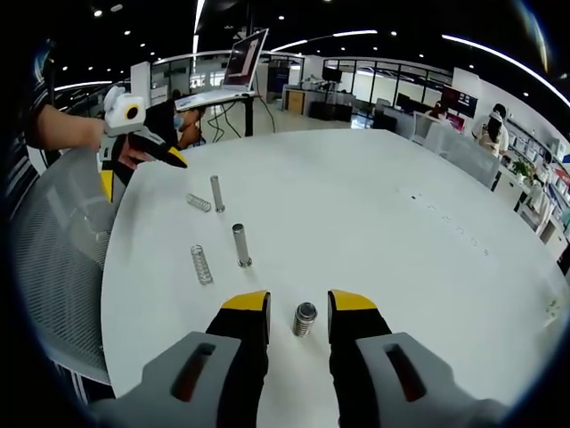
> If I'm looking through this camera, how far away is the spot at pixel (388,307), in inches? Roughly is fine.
7
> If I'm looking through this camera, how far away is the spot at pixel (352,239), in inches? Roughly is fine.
10
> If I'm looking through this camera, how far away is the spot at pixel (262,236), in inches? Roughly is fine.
10
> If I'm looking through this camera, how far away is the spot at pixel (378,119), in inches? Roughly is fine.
162
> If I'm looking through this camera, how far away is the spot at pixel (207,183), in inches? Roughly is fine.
14
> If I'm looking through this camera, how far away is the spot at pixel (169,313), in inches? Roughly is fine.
6
